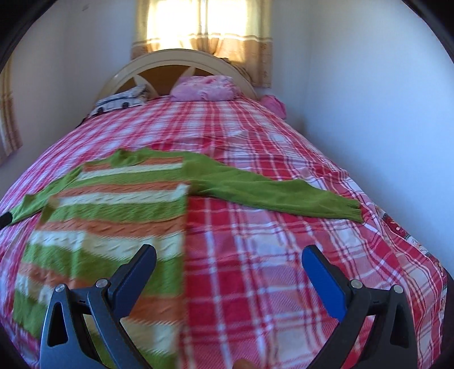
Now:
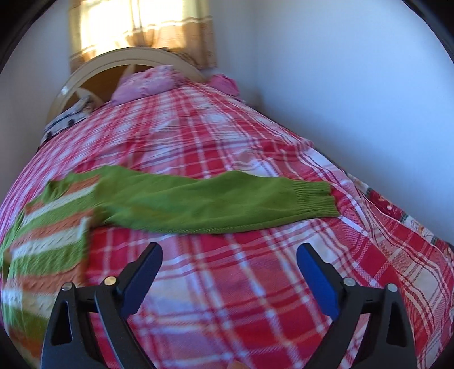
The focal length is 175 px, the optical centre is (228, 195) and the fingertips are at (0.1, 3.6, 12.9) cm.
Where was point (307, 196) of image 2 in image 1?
[345, 206]
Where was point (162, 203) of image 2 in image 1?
[252, 189]
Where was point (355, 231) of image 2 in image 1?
[373, 232]
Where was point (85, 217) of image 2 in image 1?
[183, 184]
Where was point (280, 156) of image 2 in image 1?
[328, 178]
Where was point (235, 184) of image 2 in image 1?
[302, 188]
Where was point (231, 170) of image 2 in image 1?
[297, 179]
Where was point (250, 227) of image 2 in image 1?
[312, 214]
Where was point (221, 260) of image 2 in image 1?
[297, 229]
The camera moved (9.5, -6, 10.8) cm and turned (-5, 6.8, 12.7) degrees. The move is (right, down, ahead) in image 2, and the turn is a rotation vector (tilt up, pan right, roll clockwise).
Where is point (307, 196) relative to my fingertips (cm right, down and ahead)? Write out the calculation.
Same point in image 1: (345, 206)
Lens distortion: too large to triangulate
Depth ≈ 24.5 cm
Right of the camera ≈ 12.0 cm
Down from the camera ≈ 0.1 cm
Offset = (right, down, depth) − fingertips = (12.0, 0.1, 24.5) − (0.1, 3.6, 12.9) = (11.9, -3.5, 11.6) cm
Between the fingers? no
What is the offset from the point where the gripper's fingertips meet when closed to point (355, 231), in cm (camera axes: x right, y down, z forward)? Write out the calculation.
Same point in image 1: (373, 232)
Lens distortion: too large to triangulate
Depth ≈ 18.1 cm
Right of the camera ≈ 16.7 cm
Down from the camera ≈ 4.7 cm
Offset = (right, down, depth) − fingertips = (16.7, 4.7, 18.1) − (0.1, 3.6, 12.9) = (16.6, 1.1, 5.2) cm
Between the fingers? no
